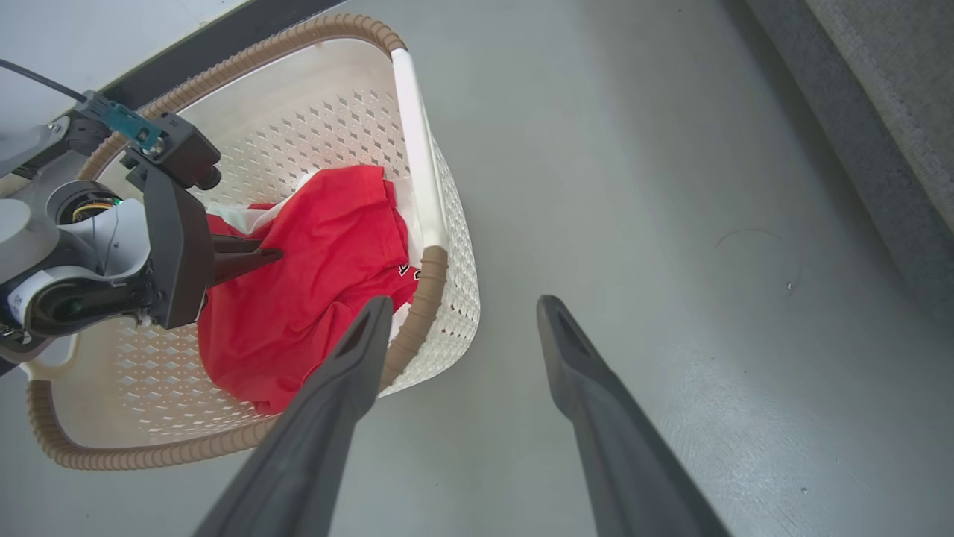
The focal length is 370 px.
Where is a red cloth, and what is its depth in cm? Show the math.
Pixel: (276, 318)
Opposite edges: (207, 371), (396, 209)
Size in the image = sqrt((396 - 207)**2 + (371 - 209)**2) = 249 px
Physical size ~ 20.9 cm
Distance from the camera = focal length * physical size / size in the image = 370 * 20.9 / 249 = 31.1 cm
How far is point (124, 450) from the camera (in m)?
0.20
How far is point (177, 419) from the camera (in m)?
0.27
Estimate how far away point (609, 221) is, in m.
0.29
